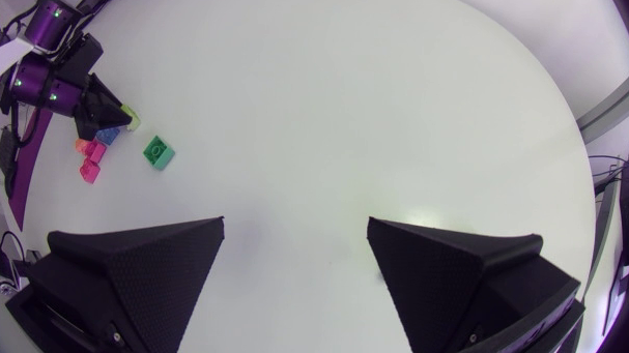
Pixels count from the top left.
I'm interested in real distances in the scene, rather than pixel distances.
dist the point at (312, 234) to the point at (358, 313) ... 10.3 cm
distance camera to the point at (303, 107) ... 28.2 cm
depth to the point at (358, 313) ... 22.3 cm
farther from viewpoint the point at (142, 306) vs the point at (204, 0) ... the point at (204, 0)
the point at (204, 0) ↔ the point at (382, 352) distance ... 66.8 cm
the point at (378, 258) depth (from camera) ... 10.9 cm
